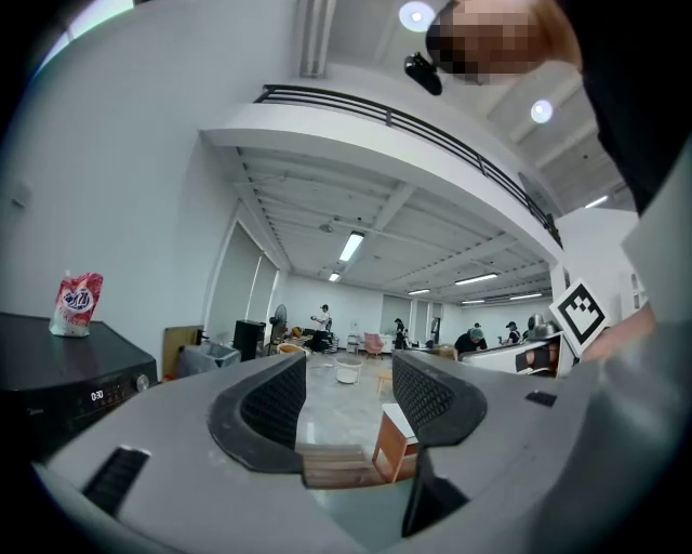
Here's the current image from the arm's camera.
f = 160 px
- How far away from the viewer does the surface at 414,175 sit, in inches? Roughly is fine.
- 48 in
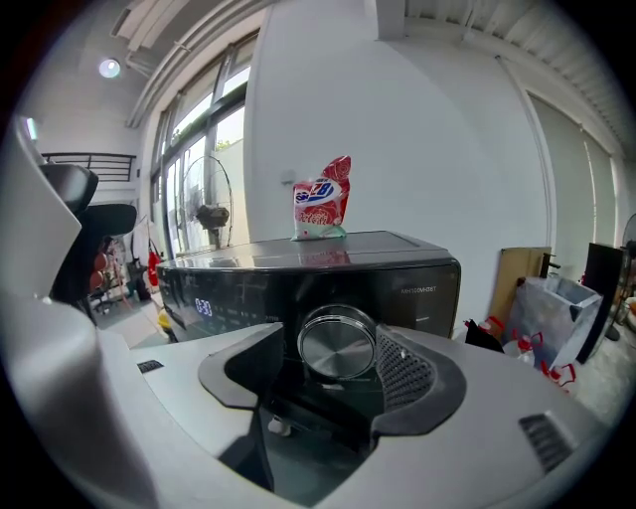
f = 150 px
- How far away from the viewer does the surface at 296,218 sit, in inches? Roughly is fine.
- 17 in
